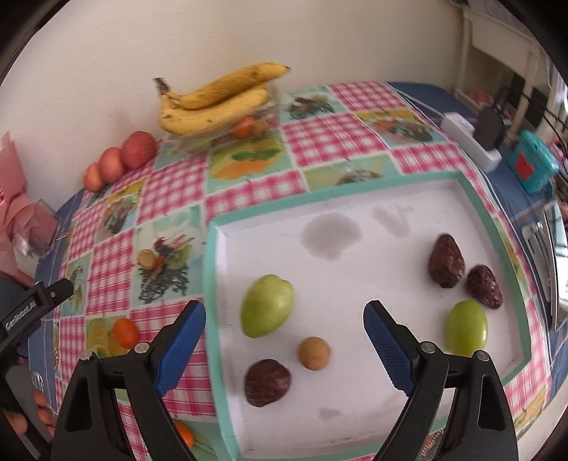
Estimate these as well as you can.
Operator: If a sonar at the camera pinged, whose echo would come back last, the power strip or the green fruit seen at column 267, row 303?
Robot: the power strip
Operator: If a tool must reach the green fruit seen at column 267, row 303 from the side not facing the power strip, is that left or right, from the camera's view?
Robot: left
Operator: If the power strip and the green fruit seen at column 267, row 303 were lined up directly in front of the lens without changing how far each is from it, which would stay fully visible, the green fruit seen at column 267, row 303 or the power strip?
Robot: the green fruit
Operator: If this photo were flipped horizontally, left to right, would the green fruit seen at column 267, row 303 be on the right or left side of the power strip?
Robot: right
